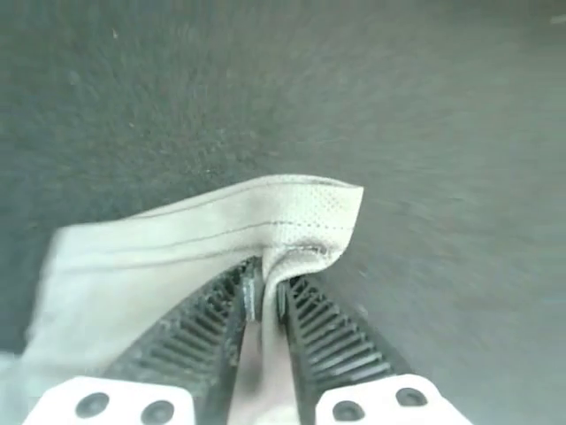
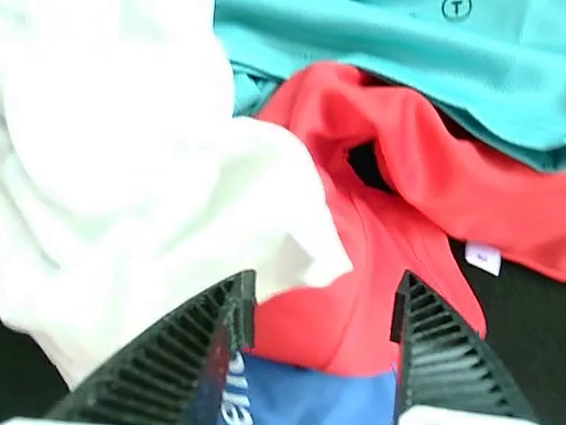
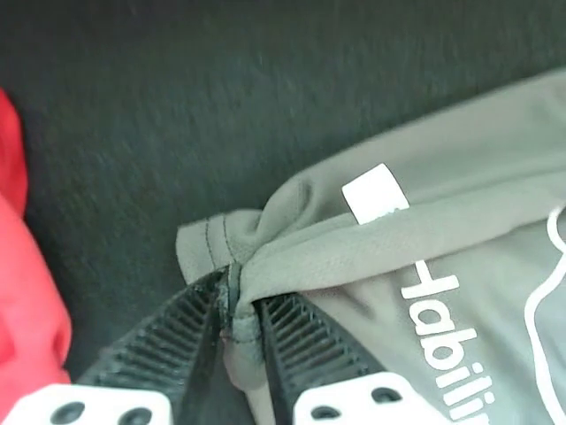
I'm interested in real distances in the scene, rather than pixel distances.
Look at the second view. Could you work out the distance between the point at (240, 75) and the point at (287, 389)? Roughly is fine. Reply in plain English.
About 159 mm apart.
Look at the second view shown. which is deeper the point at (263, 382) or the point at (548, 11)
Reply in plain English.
The farther one is the point at (548, 11).
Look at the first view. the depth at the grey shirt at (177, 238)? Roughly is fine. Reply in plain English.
The grey shirt at (177, 238) sits about 144 mm away.
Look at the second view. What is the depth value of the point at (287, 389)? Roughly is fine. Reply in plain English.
195 mm from the camera.
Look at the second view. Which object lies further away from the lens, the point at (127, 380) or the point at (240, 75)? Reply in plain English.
That would be the point at (240, 75).
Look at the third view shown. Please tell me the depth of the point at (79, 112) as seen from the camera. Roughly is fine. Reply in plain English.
Around 163 mm.
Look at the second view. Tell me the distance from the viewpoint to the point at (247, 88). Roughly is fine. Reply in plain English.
Its depth is about 263 mm.
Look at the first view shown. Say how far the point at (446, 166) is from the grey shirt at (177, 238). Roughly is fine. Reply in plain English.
Around 108 mm.
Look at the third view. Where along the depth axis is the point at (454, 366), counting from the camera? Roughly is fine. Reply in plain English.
Estimated at 159 mm.
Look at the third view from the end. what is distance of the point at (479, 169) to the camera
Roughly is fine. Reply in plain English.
About 162 mm from the camera.
